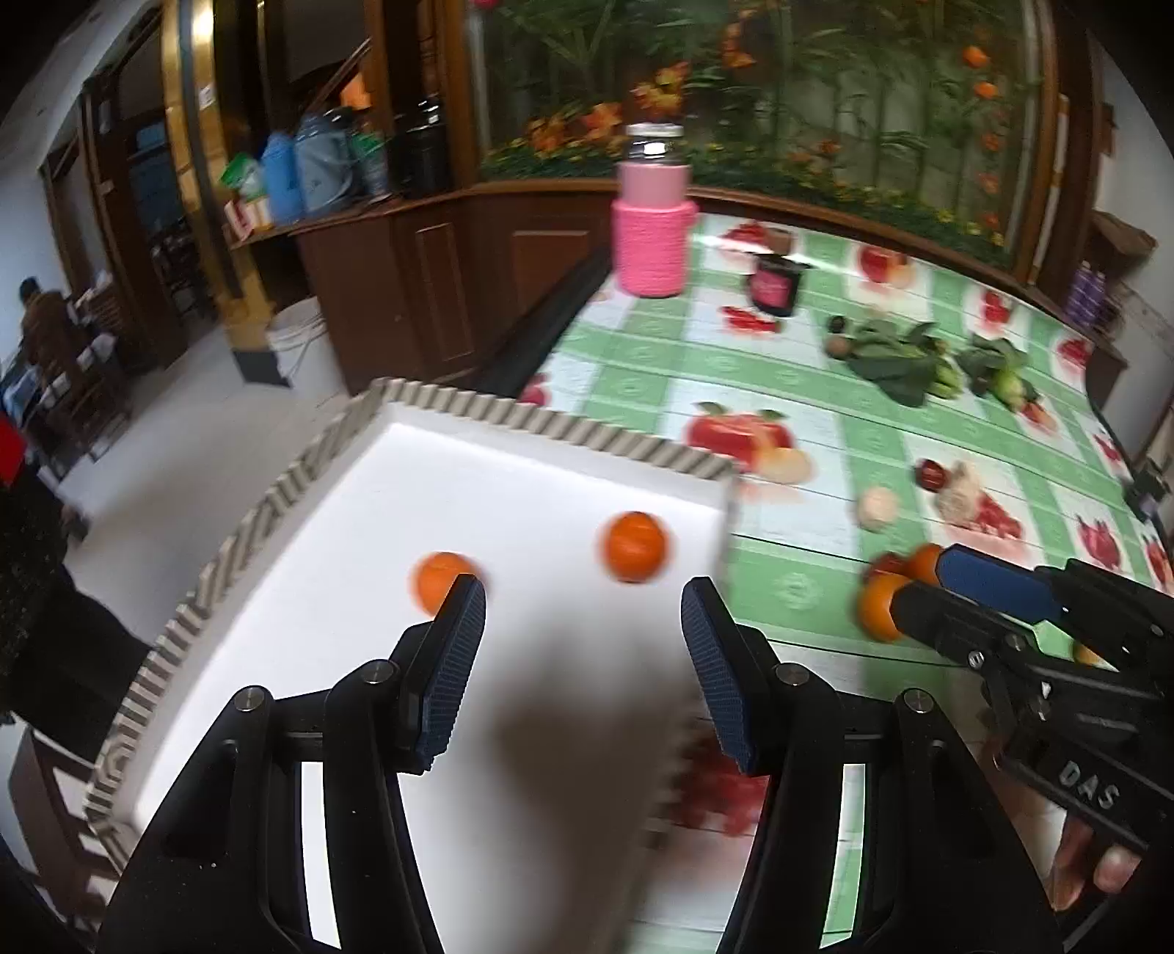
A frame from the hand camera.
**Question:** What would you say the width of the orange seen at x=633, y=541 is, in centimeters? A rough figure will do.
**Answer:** 3

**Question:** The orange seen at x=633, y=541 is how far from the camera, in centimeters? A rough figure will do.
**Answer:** 20

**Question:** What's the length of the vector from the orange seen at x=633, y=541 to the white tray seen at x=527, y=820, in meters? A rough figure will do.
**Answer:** 0.13

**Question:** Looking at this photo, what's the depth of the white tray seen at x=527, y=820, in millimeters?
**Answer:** 136

